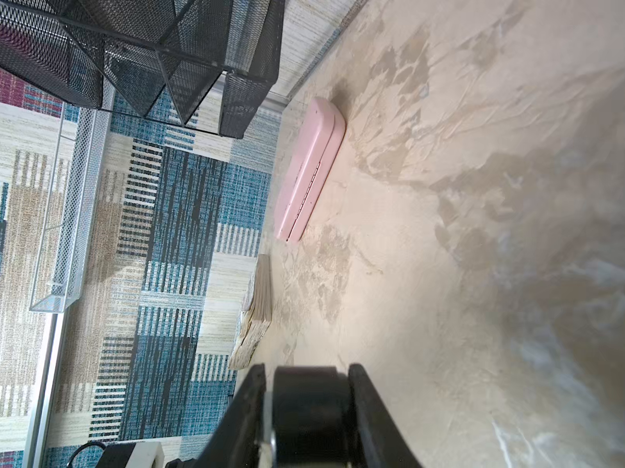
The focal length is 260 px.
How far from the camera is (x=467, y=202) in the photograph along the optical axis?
12.9 cm

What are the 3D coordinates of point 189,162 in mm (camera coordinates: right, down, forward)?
(-292, -160, 616)

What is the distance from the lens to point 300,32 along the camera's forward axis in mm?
400

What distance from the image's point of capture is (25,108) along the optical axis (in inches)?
19.78

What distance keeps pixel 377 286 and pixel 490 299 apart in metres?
0.08

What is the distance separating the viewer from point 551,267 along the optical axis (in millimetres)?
95

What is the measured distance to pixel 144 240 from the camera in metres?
0.60

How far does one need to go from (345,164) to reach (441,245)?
143 mm

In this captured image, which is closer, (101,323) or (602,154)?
(602,154)

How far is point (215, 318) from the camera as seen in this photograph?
0.68 m

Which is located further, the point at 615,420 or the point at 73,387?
the point at 73,387

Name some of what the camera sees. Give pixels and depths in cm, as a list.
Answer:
- pink case (311,170): 28.5 cm

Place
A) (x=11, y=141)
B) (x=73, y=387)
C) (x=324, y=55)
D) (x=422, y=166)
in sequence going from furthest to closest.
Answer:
(x=73, y=387) → (x=11, y=141) → (x=324, y=55) → (x=422, y=166)

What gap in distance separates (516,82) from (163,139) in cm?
65.6

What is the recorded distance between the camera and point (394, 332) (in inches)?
6.40

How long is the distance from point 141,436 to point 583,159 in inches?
35.92

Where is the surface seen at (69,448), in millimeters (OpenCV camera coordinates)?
(-564, 465, 601)

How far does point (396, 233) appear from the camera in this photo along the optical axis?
0.571ft
